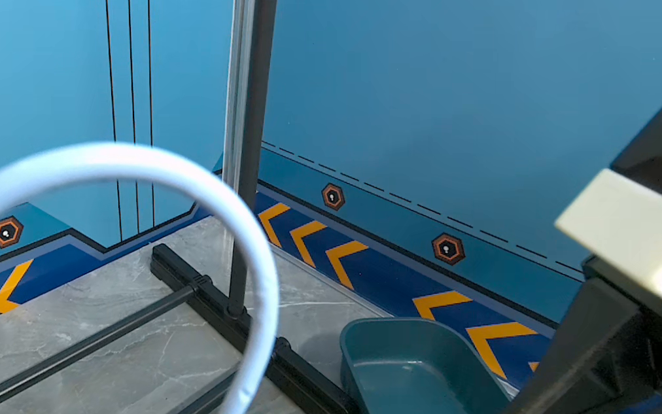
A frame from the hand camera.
How far does the camera sit from the spot at (656, 229)?

5.5 in

How far off is the spot at (334, 133) from whoever took this picture?

30.3 in

Compute the depth of the blue bin at (396, 358) in camera coordinates.

25.3 in

State how much farther from the camera the spot at (197, 86) is than the spot at (164, 12).

4.6 in

Between the spot at (144, 105) and the spot at (625, 69), what's closest to the camera?

the spot at (625, 69)

Could you estimate how far the spot at (521, 17) is from the camera?

23.4 in

